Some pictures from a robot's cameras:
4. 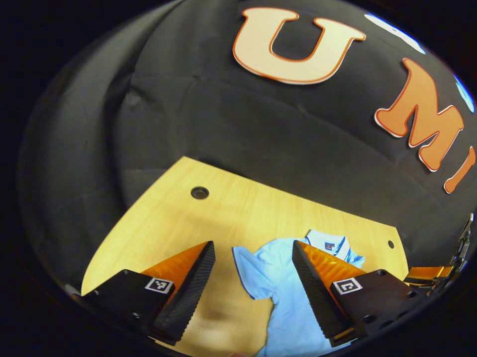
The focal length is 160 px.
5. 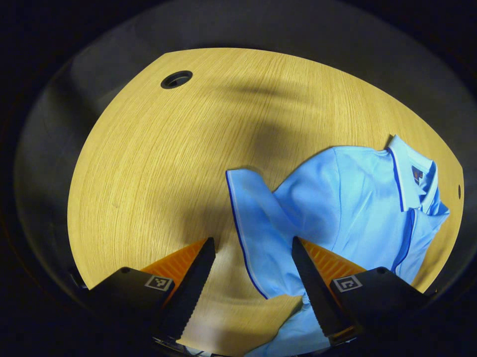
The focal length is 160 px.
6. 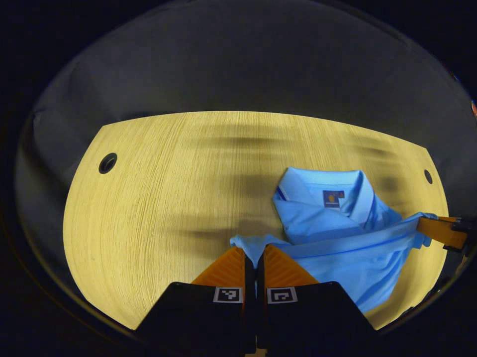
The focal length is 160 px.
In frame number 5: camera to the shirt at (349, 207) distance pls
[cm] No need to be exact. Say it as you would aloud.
Fifteen centimetres
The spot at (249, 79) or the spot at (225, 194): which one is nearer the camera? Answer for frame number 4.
The spot at (249, 79)
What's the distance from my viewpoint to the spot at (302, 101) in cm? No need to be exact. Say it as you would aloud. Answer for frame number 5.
Nineteen centimetres
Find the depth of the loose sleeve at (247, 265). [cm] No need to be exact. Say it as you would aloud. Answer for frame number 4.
Thirty-three centimetres
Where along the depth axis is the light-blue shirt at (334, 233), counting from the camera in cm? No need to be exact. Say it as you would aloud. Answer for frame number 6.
Seventeen centimetres
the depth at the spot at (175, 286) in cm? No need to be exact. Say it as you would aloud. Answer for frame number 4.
Seven centimetres
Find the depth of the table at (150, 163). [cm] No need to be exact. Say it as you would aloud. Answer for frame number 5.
Nineteen centimetres
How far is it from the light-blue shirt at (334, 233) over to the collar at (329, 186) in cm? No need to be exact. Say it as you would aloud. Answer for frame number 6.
Nine centimetres
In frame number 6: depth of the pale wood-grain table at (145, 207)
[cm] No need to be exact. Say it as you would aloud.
Twenty-two centimetres
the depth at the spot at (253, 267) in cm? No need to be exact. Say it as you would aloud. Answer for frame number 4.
Thirty-two centimetres
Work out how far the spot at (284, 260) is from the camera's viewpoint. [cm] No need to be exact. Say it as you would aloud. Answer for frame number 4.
Thirty-five centimetres
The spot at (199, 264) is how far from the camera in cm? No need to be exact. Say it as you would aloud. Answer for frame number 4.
Ten centimetres
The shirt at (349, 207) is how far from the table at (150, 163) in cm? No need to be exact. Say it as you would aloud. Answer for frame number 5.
Twenty-five centimetres
